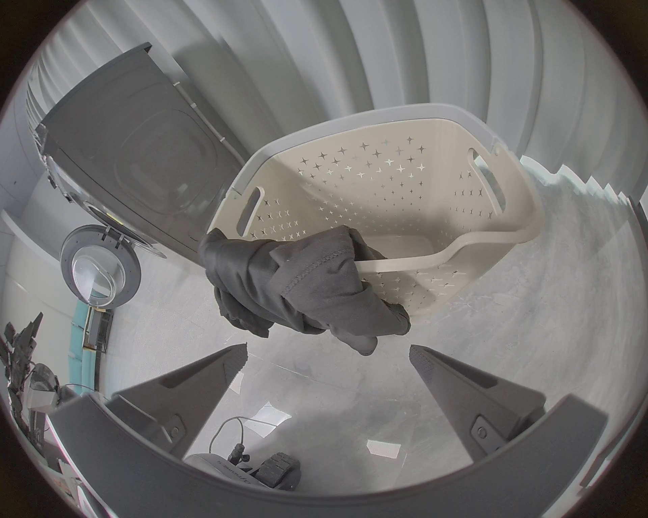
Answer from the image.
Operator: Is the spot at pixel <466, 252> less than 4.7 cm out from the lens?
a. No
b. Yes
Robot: a. No
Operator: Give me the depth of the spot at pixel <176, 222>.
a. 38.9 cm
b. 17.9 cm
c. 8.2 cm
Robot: a. 38.9 cm
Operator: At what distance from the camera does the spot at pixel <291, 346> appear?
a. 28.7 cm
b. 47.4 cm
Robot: b. 47.4 cm
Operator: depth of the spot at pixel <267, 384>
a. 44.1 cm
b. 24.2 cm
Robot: a. 44.1 cm
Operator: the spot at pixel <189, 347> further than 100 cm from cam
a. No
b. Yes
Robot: a. No
